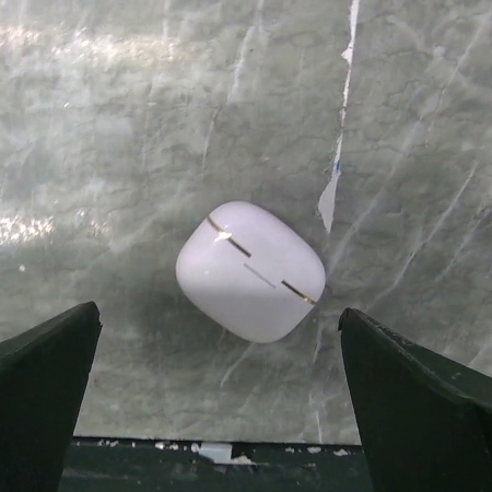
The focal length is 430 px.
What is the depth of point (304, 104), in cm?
16.0
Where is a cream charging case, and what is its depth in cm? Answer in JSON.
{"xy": [250, 273], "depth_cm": 15.4}
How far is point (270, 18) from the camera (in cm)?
15.1
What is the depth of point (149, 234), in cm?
17.2
